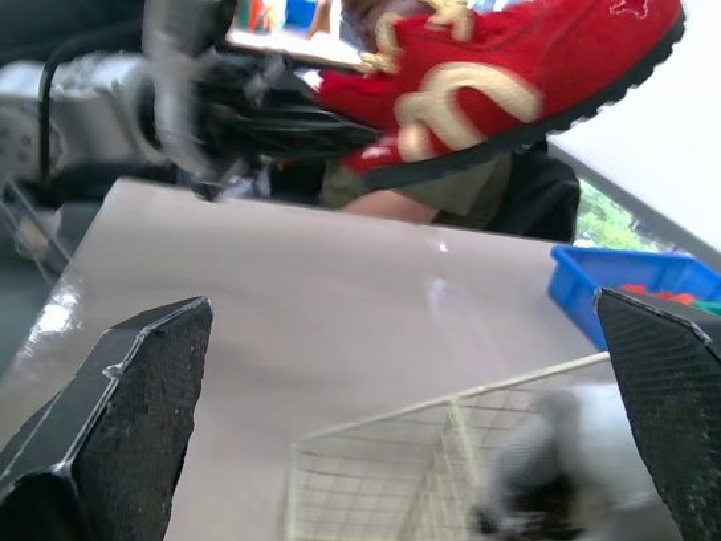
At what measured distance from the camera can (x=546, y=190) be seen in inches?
33.95

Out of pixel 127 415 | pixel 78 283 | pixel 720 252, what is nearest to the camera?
pixel 127 415

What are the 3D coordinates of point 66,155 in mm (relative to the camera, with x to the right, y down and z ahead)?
(-178, -69, 313)

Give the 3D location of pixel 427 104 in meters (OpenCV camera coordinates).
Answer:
(0.030, -0.075, 0.236)

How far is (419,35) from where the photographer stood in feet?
0.777

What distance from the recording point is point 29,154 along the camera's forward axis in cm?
30.8

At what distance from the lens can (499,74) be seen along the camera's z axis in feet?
0.722

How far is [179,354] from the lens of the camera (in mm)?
87

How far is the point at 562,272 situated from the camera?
0.600 metres

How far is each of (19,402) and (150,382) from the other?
1.078ft

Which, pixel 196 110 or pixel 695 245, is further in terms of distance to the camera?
pixel 695 245

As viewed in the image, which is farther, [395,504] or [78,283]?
[78,283]

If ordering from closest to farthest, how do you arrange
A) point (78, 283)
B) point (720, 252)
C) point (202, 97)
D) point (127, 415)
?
point (127, 415) < point (202, 97) < point (78, 283) < point (720, 252)

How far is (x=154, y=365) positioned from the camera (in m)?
0.077

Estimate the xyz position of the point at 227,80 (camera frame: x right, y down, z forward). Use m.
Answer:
(-0.071, -0.101, 0.273)

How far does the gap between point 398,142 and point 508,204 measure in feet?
2.268

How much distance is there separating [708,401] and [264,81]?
10.04 inches

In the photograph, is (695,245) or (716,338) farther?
(695,245)

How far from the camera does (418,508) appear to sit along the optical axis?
0.285 metres

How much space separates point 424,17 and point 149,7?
0.448 ft

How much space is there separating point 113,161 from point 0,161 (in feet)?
0.219

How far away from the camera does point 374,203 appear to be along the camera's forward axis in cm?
87.9

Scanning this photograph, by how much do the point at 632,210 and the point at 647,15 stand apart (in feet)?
2.988
